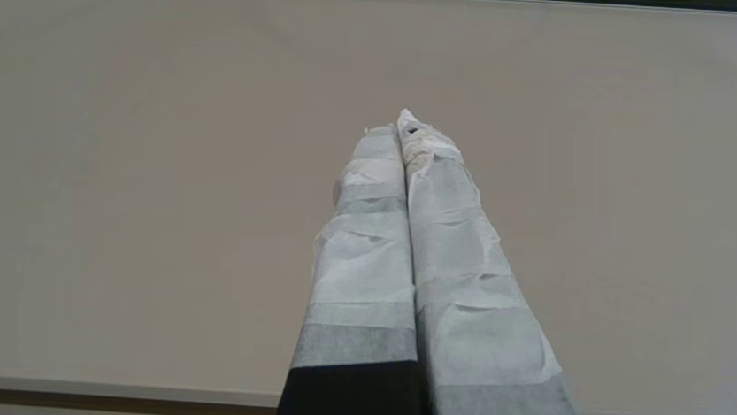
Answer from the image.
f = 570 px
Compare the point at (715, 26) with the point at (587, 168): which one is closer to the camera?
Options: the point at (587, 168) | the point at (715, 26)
the point at (587, 168)
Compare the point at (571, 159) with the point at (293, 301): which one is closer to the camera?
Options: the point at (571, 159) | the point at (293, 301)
the point at (293, 301)
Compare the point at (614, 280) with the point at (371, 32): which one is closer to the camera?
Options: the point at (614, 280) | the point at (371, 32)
the point at (614, 280)
